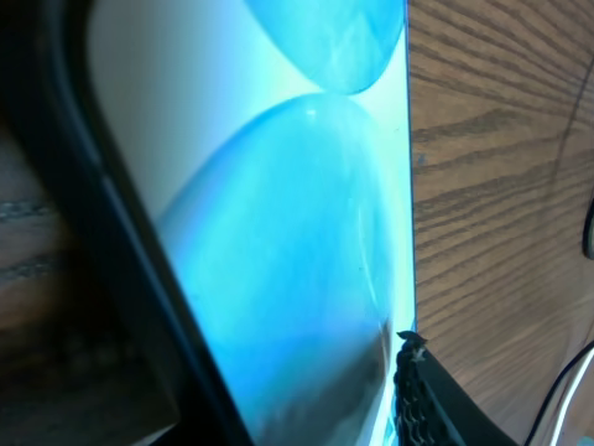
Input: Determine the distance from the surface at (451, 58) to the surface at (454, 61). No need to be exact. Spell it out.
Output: two millimetres
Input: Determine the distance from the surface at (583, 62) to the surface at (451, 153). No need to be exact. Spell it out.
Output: ninety-three millimetres
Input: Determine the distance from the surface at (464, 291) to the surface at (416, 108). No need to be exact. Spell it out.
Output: eighty-eight millimetres
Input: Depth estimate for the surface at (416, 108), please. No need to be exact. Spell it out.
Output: one hundred two millimetres
